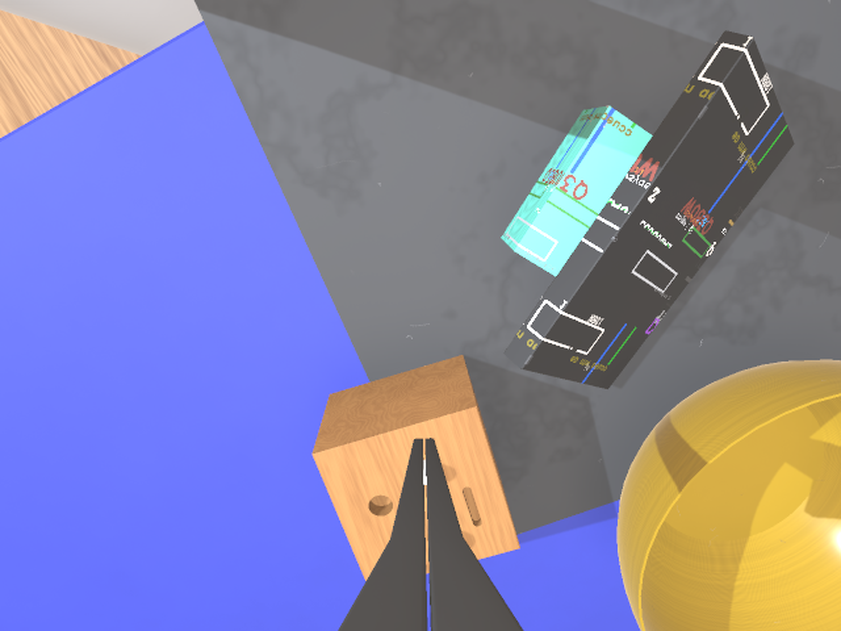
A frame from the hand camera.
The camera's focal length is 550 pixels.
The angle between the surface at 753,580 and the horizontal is 51 deg.
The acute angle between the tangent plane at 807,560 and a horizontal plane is 51 deg.
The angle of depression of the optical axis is 72 deg.
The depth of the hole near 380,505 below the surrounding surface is 0.3 inches.
